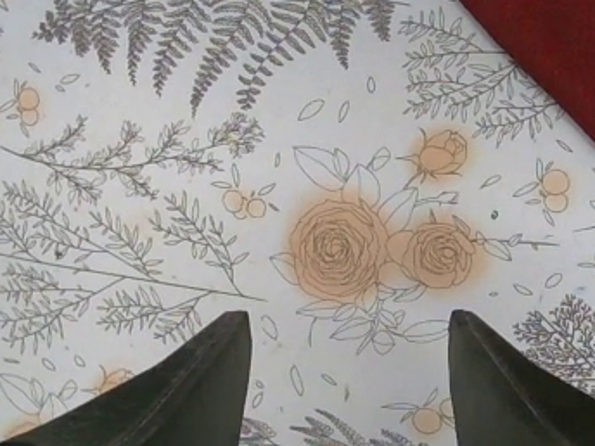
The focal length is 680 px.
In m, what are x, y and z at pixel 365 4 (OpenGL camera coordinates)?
(0.027, 0.087, -0.270)

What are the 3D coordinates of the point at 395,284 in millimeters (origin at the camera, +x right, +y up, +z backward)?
(39, -25, -269)

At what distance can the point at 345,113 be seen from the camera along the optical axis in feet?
0.896

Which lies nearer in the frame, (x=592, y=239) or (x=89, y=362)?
(x=592, y=239)

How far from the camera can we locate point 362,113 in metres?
0.271

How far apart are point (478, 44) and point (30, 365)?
0.782 feet

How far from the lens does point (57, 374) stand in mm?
310

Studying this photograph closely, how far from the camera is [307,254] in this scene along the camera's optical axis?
0.914 ft

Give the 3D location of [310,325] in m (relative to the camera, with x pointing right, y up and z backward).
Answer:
(0.006, -0.042, -0.279)

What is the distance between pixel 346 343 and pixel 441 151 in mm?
86

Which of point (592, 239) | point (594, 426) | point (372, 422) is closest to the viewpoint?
point (594, 426)

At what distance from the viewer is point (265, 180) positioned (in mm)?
282

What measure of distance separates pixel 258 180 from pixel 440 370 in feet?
0.350

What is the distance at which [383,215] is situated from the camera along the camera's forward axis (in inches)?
10.63

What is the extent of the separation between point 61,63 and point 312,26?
113 millimetres

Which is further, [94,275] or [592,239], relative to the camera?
[94,275]

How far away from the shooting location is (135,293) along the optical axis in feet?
0.981

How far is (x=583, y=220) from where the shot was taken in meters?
0.250

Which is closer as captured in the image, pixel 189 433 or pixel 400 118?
pixel 189 433

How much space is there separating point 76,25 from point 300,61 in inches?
4.00

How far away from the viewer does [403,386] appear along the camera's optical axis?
0.883 ft

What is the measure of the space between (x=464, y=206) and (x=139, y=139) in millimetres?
140

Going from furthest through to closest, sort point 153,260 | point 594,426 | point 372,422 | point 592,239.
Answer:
point 153,260
point 372,422
point 592,239
point 594,426
